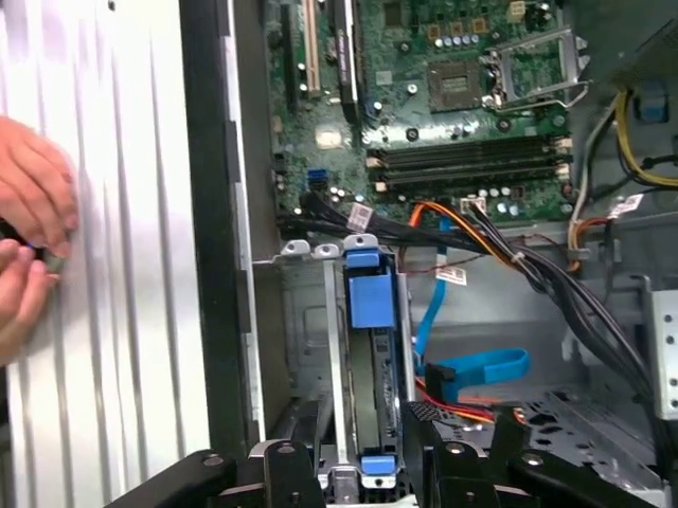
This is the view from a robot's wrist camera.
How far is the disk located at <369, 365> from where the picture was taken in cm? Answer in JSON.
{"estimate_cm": 22.1}
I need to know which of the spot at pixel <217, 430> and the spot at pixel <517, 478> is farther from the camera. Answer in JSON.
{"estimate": "spot at pixel <217, 430>"}
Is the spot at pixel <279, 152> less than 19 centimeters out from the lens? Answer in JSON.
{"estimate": false}
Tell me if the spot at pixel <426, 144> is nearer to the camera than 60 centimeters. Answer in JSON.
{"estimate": true}
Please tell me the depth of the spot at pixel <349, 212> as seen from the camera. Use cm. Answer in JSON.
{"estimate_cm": 35.9}
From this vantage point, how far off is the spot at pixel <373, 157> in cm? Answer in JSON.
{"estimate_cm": 34.0}
